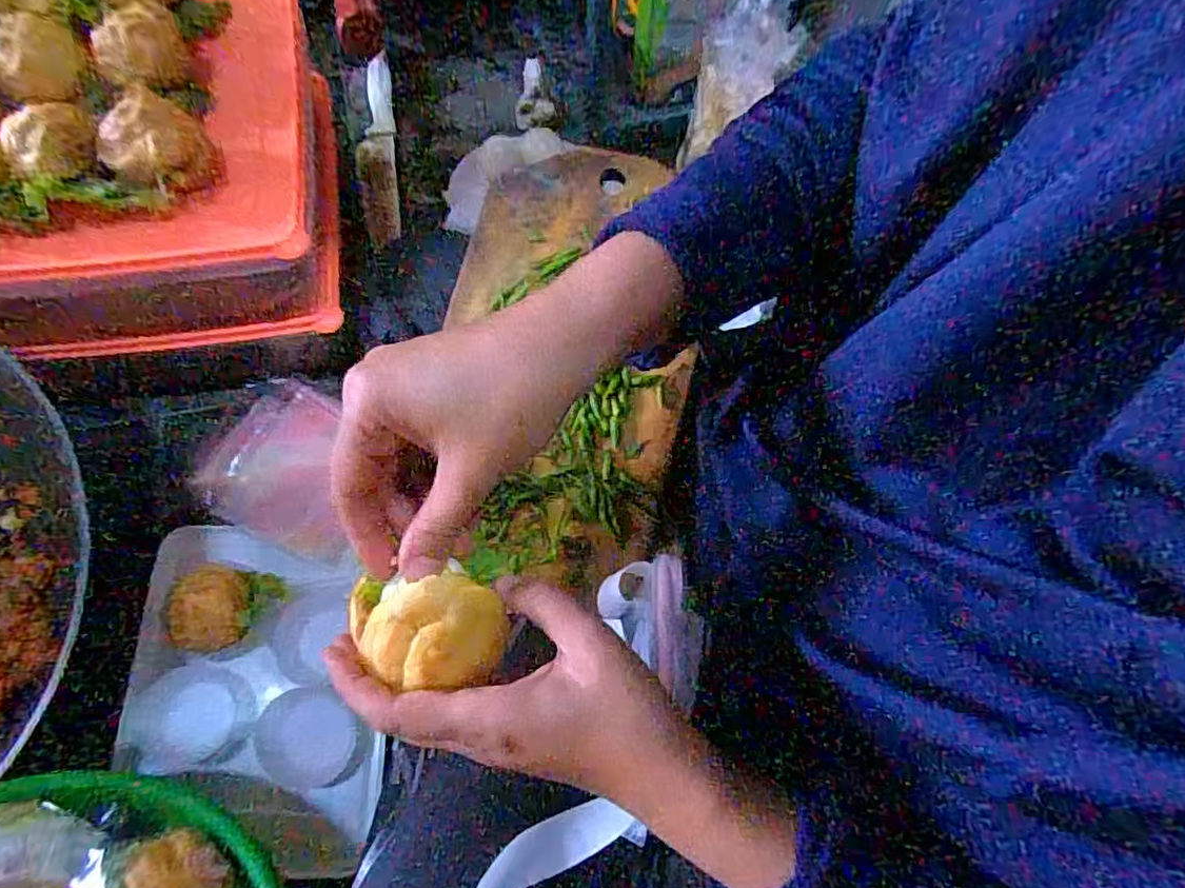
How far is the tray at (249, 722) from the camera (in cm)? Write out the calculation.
Endpoints: (284, 549), (286, 878)
Physical span ≈ 24.8 cm
Apparent span = √((286 − 284)² + (878 − 549)²) = 329 px
Focal length ≈ 640 px
Depth = focal length × physical span / apparent span = 640 × 24.8 / 329 = 48.2 cm
